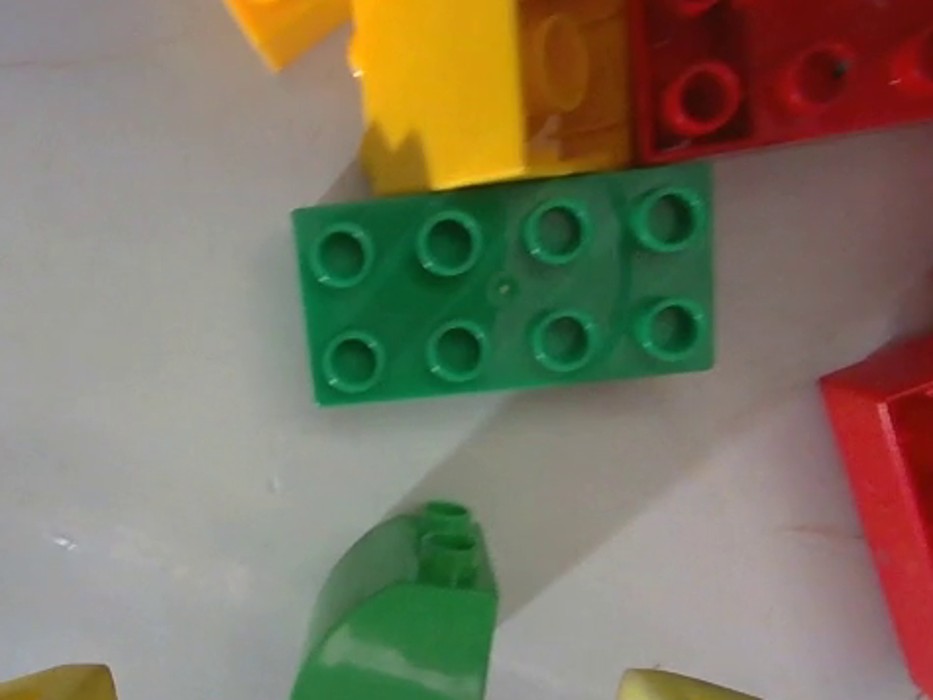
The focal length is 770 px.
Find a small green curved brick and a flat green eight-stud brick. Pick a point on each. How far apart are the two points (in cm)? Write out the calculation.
Small green curved brick: at (391, 636), depth: about 12.1 cm
Flat green eight-stud brick: at (499, 297), depth: about 11.7 cm
Offset across the image: about 5.5 cm
Depth offset = 12.1 - 11.7 = 0.4 cm
Straight-line distance = sqrt(offset across the image^2 + depth offset^2) = sqrt(5.5^2 + 0.4^2) = 5.5 cm
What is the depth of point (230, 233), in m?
0.138
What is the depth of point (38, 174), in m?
0.138
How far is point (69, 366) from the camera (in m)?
0.146
